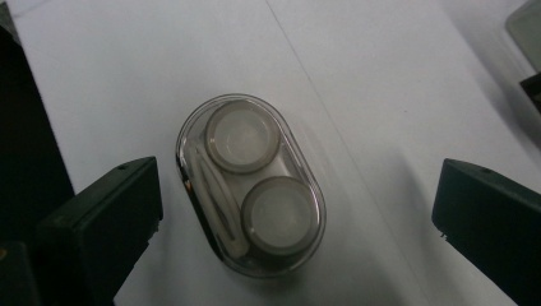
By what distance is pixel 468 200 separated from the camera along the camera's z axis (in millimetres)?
74

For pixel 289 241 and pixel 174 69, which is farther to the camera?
pixel 174 69

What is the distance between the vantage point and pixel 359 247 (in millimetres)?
105

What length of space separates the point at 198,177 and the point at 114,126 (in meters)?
0.051

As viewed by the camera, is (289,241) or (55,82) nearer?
(289,241)

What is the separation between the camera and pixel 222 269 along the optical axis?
10.8cm

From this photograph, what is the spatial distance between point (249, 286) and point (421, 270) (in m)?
0.065

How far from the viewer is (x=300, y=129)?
112 mm

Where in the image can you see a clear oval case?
(250, 185)

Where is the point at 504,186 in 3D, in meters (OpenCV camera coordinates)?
(0.057, 0.008, 0.067)

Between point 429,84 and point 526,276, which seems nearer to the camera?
point 526,276

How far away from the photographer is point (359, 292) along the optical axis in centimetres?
10.4

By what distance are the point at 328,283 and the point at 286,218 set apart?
0.117 feet

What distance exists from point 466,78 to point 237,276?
120mm

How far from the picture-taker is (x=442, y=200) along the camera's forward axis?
8.3 cm

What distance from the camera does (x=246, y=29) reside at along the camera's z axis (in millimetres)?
119

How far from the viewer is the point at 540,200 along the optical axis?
62 mm

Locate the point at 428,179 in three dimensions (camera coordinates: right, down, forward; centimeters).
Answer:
(6.1, 1.0, 10.6)
